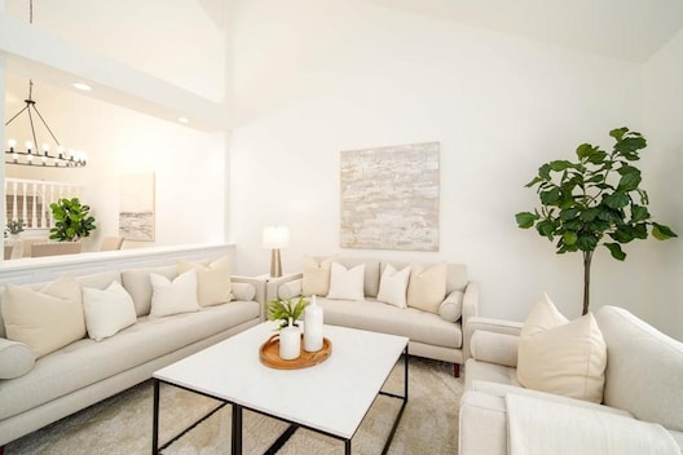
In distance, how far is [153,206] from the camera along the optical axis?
4.70m

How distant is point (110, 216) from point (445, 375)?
5.62 meters

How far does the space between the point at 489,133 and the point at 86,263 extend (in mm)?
3812

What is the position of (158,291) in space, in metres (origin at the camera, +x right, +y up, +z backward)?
(-1.48, -0.52, -2.60)

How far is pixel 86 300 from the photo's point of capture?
2.14m

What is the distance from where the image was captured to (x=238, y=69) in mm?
4053

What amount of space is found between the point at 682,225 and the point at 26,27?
4.89 m

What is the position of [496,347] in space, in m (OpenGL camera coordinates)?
(0.89, -0.68, -1.68)

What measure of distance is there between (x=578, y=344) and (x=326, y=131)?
312 centimetres

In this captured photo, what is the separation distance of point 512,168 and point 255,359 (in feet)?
8.77

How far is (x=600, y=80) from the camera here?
2.41 meters

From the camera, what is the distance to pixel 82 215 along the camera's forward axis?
5097mm

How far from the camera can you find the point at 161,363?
2264mm

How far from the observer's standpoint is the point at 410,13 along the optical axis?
306 cm

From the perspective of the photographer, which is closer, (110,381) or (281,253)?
(110,381)

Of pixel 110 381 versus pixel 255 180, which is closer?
pixel 110 381

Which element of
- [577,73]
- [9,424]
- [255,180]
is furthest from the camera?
[255,180]

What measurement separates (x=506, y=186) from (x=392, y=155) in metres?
1.18

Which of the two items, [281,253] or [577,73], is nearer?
[577,73]

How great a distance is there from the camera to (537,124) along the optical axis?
2.64 metres

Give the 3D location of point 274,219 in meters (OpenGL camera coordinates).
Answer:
(-0.84, 0.12, -3.95)

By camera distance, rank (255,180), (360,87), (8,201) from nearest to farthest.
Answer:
1. (360,87)
2. (255,180)
3. (8,201)

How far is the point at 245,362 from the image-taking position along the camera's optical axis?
1727 millimetres
